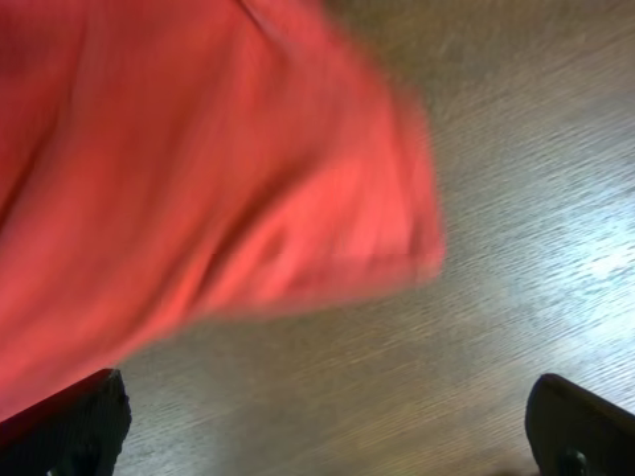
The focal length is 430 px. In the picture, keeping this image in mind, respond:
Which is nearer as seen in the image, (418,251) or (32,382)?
(418,251)

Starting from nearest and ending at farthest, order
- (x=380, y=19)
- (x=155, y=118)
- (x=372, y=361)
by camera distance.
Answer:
(x=380, y=19), (x=155, y=118), (x=372, y=361)

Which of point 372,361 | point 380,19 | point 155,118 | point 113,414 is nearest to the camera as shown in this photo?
point 113,414

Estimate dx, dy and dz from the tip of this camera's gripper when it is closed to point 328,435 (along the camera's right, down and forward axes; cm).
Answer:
(0.6, 9.5, 18.6)

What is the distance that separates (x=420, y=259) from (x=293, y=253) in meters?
0.073

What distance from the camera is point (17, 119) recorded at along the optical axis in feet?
0.788

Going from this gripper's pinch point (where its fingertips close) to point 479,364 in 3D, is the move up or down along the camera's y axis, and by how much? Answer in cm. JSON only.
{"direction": "down", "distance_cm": 4.3}

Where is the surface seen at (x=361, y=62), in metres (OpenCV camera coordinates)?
(0.023, -0.090, 0.218)

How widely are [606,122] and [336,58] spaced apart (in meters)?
0.144

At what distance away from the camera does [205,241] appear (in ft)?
0.819

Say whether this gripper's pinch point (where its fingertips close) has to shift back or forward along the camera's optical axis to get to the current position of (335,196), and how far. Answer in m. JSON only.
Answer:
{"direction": "forward", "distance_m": 0.143}

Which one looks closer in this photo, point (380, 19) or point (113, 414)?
point (113, 414)

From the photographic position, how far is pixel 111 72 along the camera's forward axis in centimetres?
23.0

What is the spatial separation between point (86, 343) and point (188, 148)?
0.142 meters

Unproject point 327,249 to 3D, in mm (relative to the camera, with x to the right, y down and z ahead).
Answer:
(6, 6, 246)

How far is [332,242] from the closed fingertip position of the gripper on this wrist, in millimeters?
154

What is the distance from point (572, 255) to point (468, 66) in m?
0.120

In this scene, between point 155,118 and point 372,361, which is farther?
point 372,361

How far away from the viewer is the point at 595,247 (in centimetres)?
23.6

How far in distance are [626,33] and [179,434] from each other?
0.347 meters

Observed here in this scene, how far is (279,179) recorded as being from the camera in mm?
237

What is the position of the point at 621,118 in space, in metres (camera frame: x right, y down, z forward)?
(0.157, -0.062, 0.217)

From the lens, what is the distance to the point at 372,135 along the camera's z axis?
22.8cm

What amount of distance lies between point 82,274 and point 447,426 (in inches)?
9.71

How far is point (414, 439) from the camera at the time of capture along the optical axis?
27.8 cm

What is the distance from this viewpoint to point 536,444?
9.1 centimetres

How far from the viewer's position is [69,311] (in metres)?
0.267
